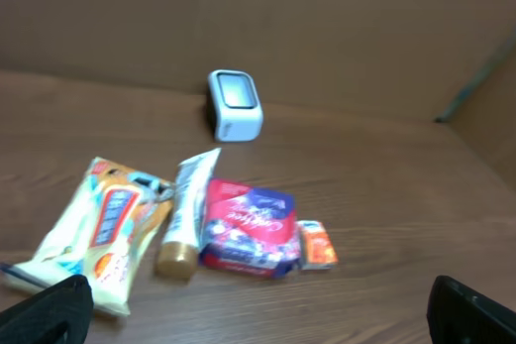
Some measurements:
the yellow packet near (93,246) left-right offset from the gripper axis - Left 0.186 m
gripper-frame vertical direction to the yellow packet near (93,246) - Down
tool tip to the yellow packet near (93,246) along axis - 0.228 m
